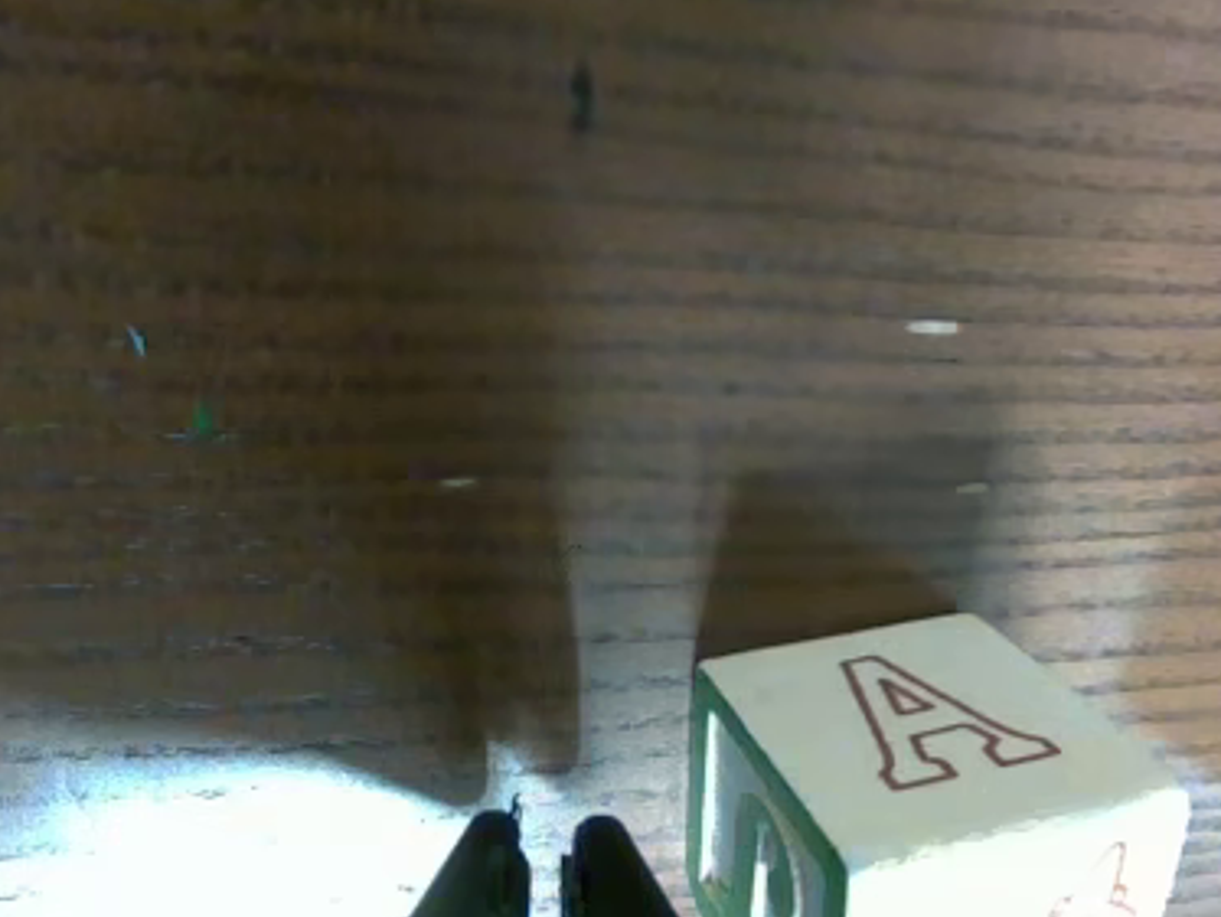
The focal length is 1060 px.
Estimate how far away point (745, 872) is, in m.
0.095
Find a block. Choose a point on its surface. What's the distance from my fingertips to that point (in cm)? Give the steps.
Where the fingertips would meet: at (535, 870), depth ≈ 9.5 cm
Block: at (935, 850), depth ≈ 7.7 cm
Forward = object depth - fingertip depth = 7.7 - 9.5 = -1.8 cm
Right of the fingertips ≈ 2.9 cm
Down from the fingertips ≈ -0.8 cm
Total distance = √(forward² + right² + down²) = √((-1.8)² + 2.9² + (-0.8)²) = 3.5 cm
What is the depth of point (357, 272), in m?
0.081
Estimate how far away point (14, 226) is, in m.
0.073
